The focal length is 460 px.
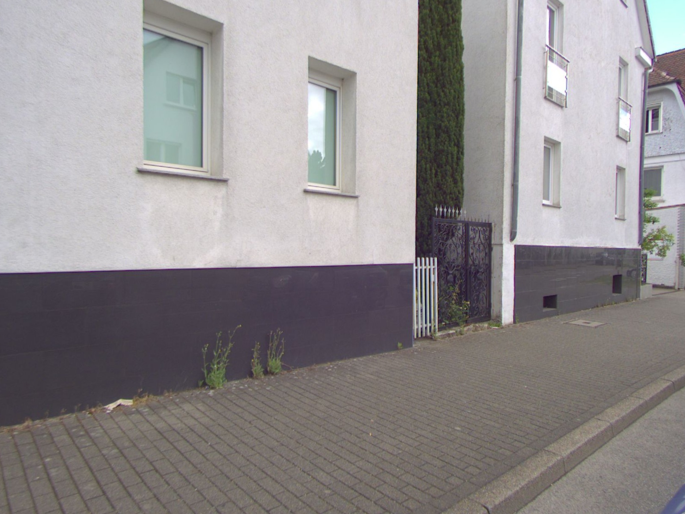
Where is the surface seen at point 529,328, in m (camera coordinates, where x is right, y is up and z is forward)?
(3.31, -1.22, 8.15)

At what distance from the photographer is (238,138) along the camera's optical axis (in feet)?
15.0

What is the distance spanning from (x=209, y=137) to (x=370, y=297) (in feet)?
8.93

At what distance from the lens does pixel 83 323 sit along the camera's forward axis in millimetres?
3636

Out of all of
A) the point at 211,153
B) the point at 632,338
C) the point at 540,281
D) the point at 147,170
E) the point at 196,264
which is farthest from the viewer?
the point at 540,281

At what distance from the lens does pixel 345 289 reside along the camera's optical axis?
220 inches

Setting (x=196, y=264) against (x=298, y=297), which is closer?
(x=196, y=264)

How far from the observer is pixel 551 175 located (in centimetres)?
1023

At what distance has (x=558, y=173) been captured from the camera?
1022 centimetres

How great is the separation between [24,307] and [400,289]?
433cm

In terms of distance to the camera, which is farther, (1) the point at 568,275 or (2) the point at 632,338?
(1) the point at 568,275

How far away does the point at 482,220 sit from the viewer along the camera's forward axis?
8.55 m

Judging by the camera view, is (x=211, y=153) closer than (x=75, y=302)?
No

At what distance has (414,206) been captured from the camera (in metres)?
7.87

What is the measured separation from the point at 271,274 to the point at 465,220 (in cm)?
429

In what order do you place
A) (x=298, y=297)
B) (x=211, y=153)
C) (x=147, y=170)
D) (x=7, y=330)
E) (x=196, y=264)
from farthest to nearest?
(x=298, y=297), (x=211, y=153), (x=196, y=264), (x=147, y=170), (x=7, y=330)

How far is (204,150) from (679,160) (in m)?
24.0

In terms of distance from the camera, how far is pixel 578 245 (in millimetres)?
10855

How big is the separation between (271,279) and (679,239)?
67.6ft

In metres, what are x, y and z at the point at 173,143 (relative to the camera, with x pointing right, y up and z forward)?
(-1.66, 1.07, 4.45)

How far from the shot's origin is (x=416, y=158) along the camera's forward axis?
7.79 m

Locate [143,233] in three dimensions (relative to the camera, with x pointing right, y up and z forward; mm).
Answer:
(-1748, 197, 3977)

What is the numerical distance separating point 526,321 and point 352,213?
5001 millimetres
